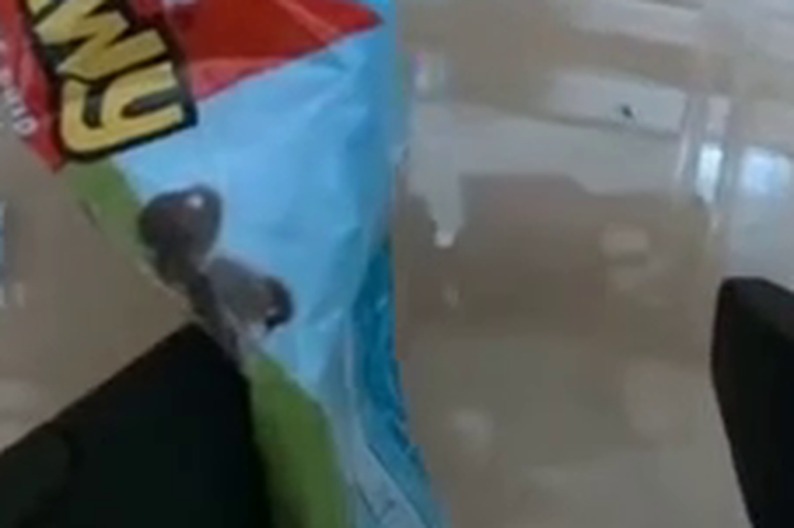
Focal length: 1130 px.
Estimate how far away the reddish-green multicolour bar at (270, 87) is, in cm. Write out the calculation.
True size ≈ 2.4 cm
Endpoints: (56, 170), (389, 42)
Size in pixels = √((389 - 56)² + (170 - 42)²) = 357 px
Distance = focal length × true size / size in pixels = 1130 × 2.4 / 357 = 7.6 cm
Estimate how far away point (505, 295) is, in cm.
13.2
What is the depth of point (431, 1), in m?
0.129
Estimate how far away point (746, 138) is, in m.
0.135
